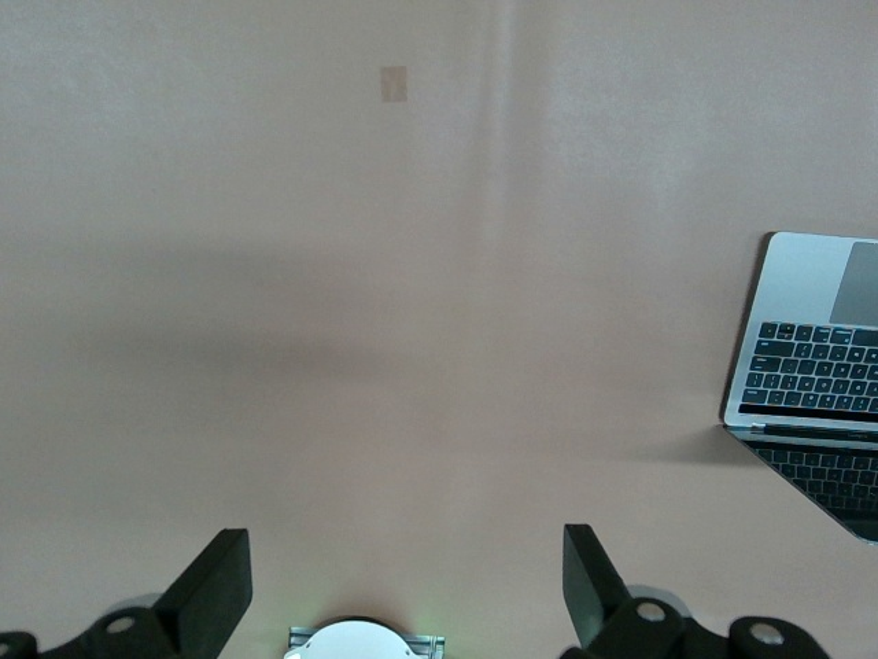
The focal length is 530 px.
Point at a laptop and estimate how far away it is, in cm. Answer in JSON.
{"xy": [800, 404], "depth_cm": 57.1}
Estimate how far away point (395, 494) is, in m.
0.609
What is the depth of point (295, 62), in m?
0.476
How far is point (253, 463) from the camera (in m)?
0.597
